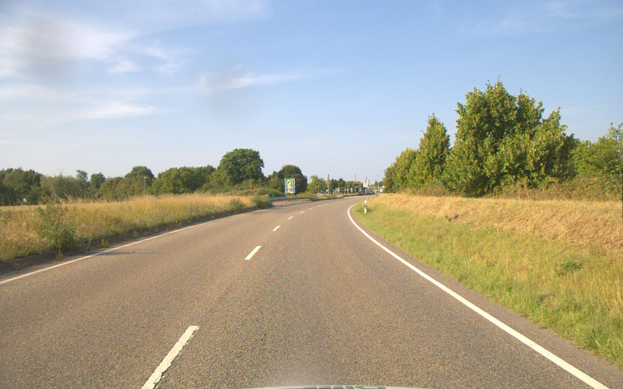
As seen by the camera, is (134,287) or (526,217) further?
(526,217)

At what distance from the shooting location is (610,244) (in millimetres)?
8434

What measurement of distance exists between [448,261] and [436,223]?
5856 mm

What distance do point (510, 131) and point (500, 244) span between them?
1453 centimetres

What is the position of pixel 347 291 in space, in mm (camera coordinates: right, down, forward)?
(488, 1493, 8196)

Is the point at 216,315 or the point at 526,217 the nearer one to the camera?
the point at 216,315

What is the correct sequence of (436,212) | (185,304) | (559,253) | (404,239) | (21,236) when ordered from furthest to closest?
1. (436,212)
2. (404,239)
3. (21,236)
4. (559,253)
5. (185,304)

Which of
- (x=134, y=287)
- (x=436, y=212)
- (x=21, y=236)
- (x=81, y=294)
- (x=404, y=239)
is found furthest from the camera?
(x=436, y=212)

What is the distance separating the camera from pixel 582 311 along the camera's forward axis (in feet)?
20.8

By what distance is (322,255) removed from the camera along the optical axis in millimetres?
12771

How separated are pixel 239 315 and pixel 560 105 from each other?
66.1ft

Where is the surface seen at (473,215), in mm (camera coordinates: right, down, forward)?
(4522, 669, 15125)

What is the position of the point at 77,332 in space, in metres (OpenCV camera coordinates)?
(-2.57, 1.44, 5.63)

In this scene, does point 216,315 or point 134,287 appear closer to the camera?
point 216,315

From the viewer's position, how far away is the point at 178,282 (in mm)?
8788

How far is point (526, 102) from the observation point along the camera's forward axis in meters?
24.0

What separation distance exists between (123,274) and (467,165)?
17.2 meters

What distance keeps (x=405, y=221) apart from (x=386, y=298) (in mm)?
13228

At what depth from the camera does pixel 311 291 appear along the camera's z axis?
8.12m

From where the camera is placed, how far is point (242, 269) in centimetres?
1031

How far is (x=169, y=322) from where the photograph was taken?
238 inches

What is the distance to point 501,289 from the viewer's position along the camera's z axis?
792cm

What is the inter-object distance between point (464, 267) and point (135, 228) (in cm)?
1173
